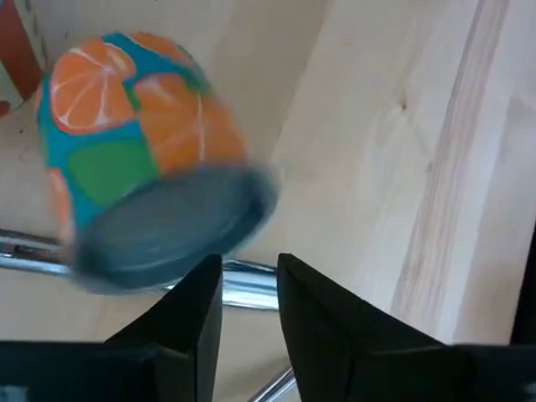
Q1. Please say if the shiny metal utensil seen at (0, 248) is on the left or right of the tool.
A1. For the shiny metal utensil seen at (0, 248), it's left.

